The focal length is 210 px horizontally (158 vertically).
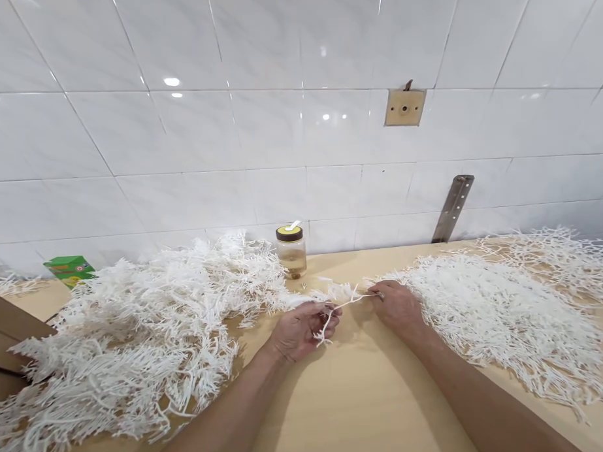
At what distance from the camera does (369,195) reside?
59.9 centimetres

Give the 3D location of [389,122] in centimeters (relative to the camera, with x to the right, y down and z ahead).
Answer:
(20.7, -32.1, 48.9)

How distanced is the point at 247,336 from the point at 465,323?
41.8 cm

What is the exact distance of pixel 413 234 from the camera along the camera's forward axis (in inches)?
27.92

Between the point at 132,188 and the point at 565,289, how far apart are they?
1.10 m

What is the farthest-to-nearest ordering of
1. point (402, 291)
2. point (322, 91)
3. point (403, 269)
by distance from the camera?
point (403, 269), point (322, 91), point (402, 291)

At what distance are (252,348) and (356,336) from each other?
19.6 cm

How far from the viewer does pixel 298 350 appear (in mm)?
328

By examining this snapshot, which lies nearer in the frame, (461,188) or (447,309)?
(447,309)

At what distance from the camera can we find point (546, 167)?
633 millimetres

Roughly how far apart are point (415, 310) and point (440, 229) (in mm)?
471

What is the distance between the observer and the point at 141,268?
0.60 m

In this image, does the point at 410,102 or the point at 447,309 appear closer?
the point at 447,309

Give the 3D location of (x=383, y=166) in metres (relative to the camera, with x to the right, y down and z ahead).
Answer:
(0.219, -0.210, 0.552)

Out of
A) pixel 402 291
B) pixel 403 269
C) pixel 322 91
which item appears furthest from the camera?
pixel 403 269

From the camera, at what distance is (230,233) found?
591 millimetres

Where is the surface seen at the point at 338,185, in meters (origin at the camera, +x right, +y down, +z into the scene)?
(0.104, -0.147, 0.572)

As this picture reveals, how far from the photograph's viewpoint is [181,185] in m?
0.52

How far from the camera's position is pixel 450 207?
0.65 meters

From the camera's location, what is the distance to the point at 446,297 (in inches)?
16.38

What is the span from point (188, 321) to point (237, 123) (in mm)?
529

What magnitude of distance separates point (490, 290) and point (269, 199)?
23.39 inches
